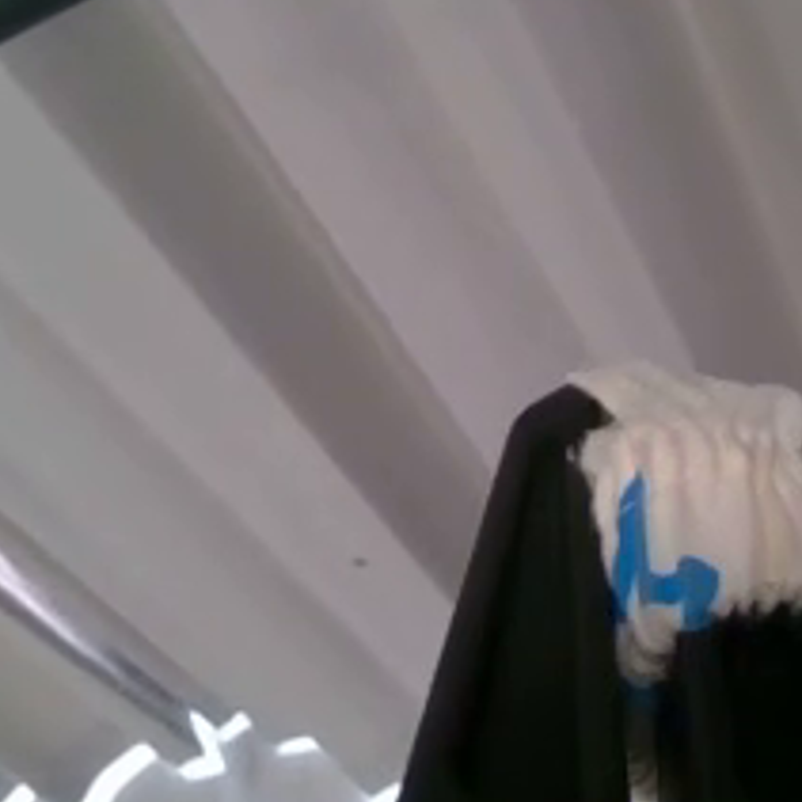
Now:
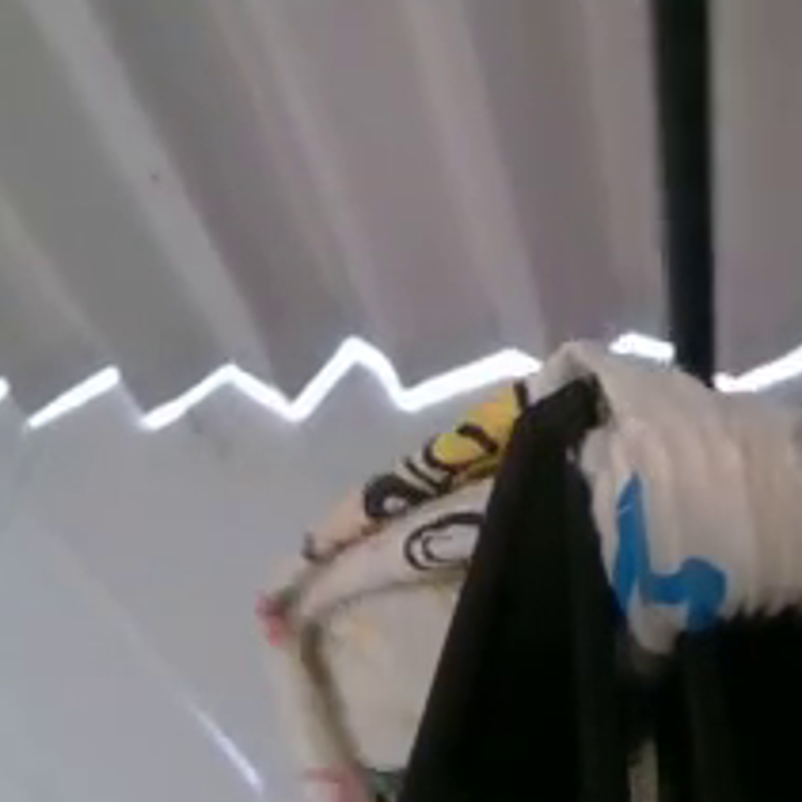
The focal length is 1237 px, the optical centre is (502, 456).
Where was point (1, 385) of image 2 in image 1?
[242, 716]
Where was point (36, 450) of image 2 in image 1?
[301, 781]
